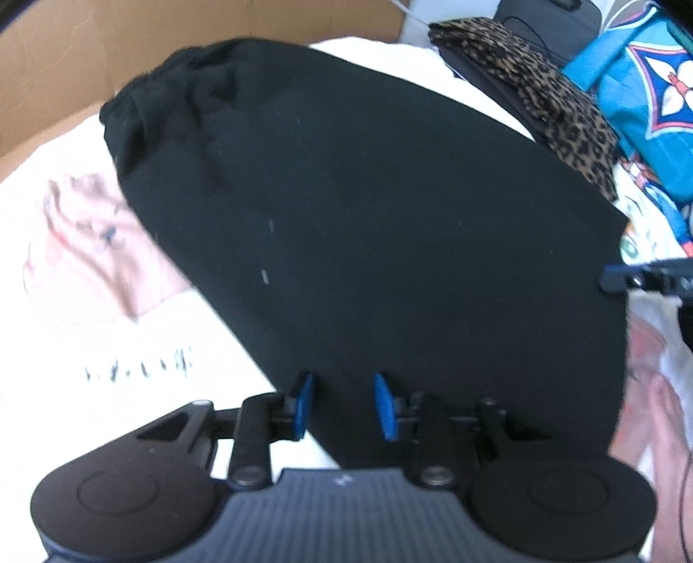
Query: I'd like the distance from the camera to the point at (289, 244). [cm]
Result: 18.9 centimetres
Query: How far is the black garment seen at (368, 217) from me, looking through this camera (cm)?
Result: 20.4 centimetres
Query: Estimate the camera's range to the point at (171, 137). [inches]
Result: 8.3 inches
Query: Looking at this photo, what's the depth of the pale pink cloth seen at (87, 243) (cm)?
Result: 18.5 centimetres
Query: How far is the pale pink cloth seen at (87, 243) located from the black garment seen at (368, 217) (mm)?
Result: 221 millimetres
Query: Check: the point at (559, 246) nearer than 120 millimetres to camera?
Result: no
